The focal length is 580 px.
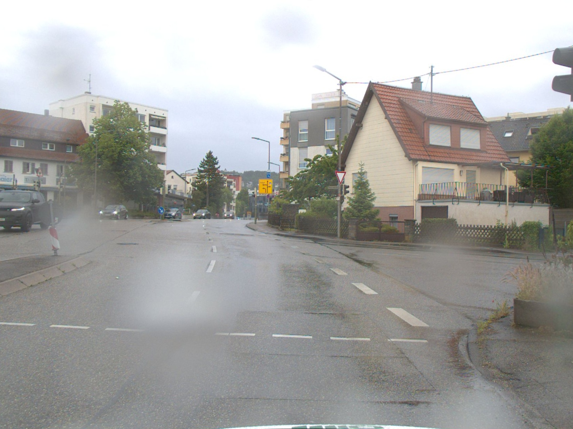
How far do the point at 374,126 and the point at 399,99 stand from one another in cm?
219

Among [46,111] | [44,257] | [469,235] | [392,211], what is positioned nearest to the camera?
[44,257]

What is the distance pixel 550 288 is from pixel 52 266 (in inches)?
387

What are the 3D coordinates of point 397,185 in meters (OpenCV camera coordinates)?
(6.57, -1.65, 33.86)

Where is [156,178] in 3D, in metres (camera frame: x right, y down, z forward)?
(-16.92, -4.43, 75.99)

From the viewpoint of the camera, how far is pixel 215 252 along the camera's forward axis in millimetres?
19264

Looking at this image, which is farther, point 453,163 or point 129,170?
point 129,170

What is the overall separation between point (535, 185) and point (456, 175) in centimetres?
1020

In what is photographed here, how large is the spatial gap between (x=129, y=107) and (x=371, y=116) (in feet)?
147

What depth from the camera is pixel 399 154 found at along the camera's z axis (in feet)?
111

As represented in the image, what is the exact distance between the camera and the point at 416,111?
3419cm

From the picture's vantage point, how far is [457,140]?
34.7 metres

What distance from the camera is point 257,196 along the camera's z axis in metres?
62.8

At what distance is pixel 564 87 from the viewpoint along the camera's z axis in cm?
581

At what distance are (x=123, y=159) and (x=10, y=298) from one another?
212 ft

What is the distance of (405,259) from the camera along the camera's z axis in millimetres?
17933

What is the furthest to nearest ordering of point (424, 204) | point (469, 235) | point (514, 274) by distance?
point (424, 204) > point (469, 235) > point (514, 274)

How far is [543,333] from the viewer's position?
6.81 m

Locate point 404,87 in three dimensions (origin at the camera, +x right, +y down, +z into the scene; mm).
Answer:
(7536, -7743, 36723)

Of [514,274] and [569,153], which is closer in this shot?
[514,274]

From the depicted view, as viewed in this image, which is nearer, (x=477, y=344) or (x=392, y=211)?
(x=477, y=344)

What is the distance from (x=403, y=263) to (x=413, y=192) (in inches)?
646

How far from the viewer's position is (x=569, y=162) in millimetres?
38454
